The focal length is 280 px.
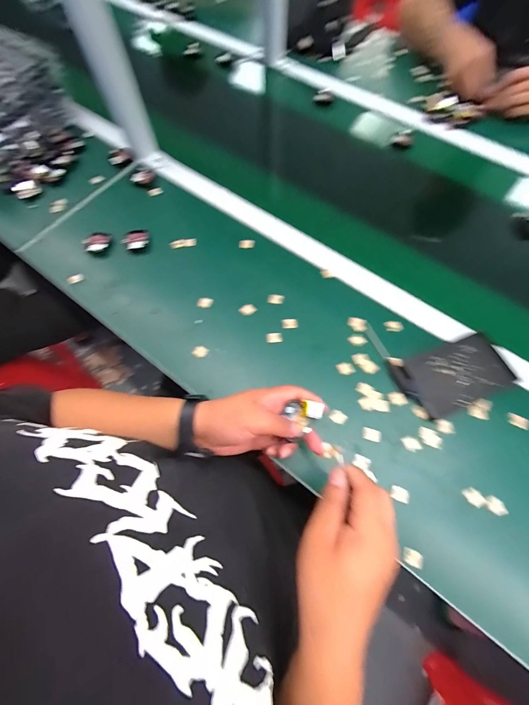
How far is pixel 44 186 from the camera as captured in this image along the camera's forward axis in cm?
56.2

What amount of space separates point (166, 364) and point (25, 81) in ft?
2.027

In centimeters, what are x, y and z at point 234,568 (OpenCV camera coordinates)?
(-2.7, 19.6, 25.6)

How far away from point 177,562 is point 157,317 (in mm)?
356

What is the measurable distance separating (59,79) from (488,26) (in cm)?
102.2

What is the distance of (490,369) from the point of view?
15.91 inches

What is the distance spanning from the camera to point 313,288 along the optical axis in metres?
0.476

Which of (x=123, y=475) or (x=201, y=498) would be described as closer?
(x=123, y=475)

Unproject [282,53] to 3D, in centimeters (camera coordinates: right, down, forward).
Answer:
(4.7, -76.9, 72.6)

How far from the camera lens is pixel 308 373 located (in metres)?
0.432

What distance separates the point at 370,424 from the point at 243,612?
0.260 m

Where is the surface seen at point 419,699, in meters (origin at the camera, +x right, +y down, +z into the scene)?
(0.433, 0.968, 0.787)

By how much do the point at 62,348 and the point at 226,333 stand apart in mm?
1088

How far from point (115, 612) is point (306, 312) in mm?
396

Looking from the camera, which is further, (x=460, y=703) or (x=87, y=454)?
(x=460, y=703)

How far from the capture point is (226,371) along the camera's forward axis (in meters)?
0.436

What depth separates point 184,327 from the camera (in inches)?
17.92

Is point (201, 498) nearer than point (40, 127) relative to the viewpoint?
Yes

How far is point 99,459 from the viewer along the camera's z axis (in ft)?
0.809

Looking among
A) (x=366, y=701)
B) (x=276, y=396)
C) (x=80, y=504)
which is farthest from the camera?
(x=366, y=701)

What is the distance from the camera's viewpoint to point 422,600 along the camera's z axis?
899mm

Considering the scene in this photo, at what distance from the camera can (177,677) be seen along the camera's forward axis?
0.165m

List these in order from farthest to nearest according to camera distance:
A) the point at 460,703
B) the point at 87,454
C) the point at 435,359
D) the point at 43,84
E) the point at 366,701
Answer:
1. the point at 366,701
2. the point at 460,703
3. the point at 43,84
4. the point at 435,359
5. the point at 87,454
